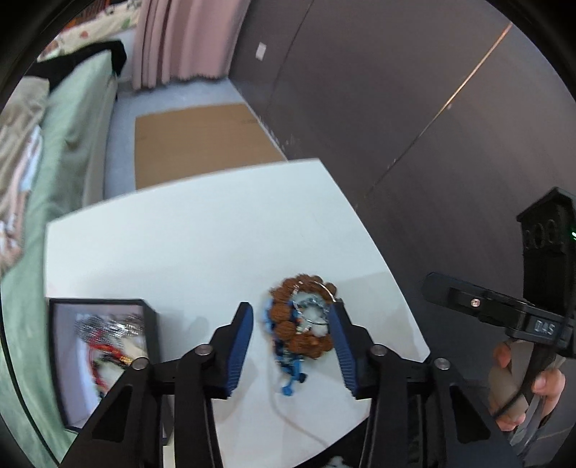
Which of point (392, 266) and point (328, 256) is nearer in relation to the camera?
point (328, 256)

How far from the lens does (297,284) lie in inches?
9.00

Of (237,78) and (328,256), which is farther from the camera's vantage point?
(237,78)

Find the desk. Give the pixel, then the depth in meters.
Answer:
[202, 244], 0.233 meters

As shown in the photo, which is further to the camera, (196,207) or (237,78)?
(237,78)

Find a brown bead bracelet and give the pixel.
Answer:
(301,316)

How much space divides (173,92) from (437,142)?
149.3 centimetres

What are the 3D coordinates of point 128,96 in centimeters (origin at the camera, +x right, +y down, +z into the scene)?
(-106.0, -101.0, 89.0)

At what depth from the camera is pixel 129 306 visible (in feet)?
0.458

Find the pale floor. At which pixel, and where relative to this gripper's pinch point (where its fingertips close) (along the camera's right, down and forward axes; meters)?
(230, 90), offset (-0.408, -1.140, 1.067)

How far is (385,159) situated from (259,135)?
705 millimetres

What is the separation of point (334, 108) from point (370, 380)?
840 mm

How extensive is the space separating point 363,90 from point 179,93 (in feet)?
3.873

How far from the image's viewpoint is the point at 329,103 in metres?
0.684

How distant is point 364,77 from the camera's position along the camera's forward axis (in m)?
0.523

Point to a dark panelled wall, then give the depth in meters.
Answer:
(377, 90), 0.510 meters

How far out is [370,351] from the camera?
0.074 m

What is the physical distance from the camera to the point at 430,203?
1.697 ft

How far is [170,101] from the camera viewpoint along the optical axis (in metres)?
0.977

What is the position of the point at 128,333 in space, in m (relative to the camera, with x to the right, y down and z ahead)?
(-0.153, 0.080, 0.159)

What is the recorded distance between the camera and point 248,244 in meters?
0.252
